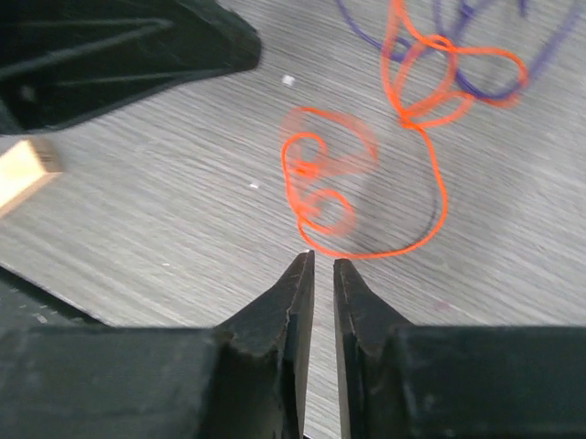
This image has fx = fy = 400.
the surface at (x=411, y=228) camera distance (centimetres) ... 21.1
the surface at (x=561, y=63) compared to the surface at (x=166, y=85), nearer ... surface at (x=166, y=85)
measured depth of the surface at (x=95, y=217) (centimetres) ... 26.7
